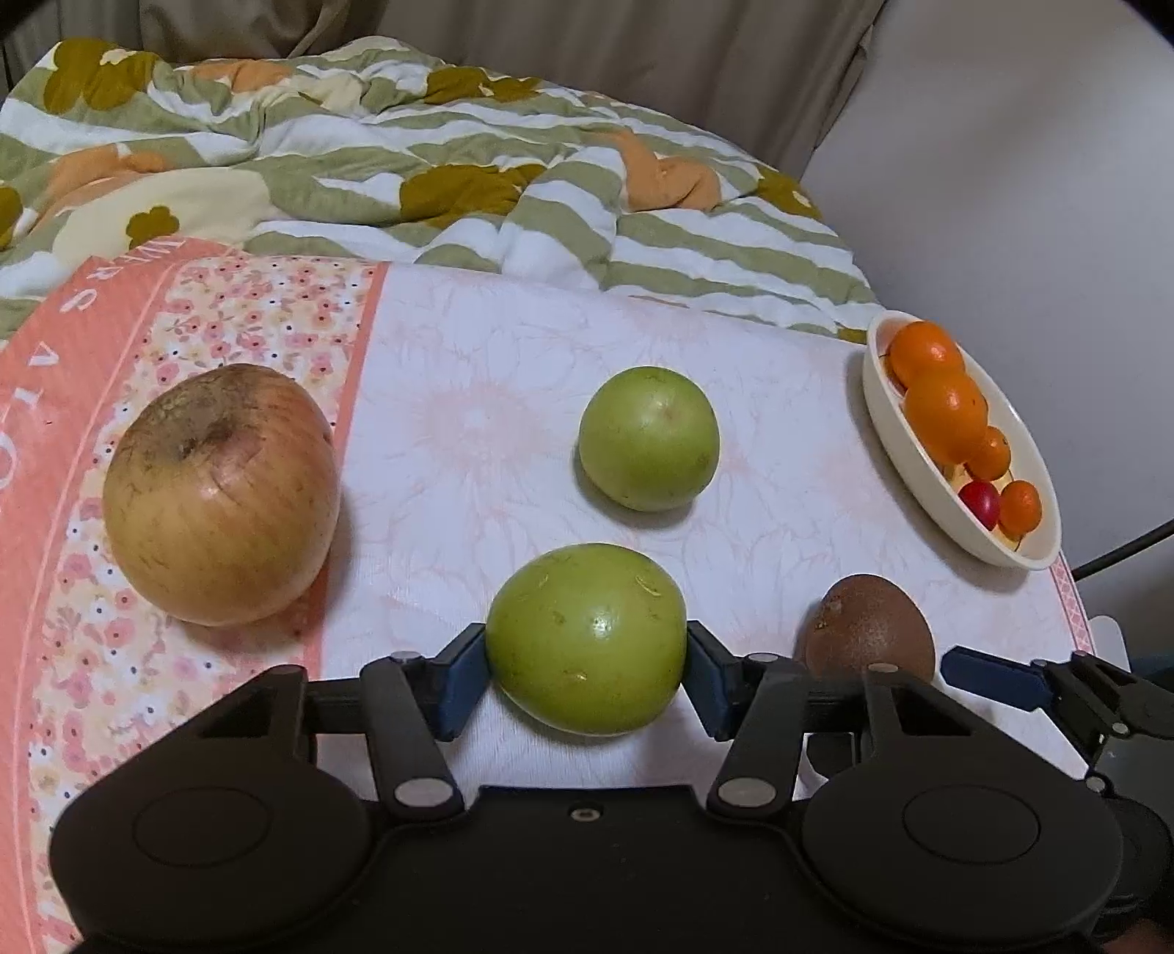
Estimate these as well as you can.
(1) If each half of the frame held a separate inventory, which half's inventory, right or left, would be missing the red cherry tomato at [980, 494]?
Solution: left
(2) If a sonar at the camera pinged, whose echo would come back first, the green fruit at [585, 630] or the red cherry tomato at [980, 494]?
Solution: the green fruit
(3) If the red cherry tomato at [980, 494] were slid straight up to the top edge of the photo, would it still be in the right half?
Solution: yes
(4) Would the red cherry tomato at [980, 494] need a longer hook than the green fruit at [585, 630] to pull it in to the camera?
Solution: yes
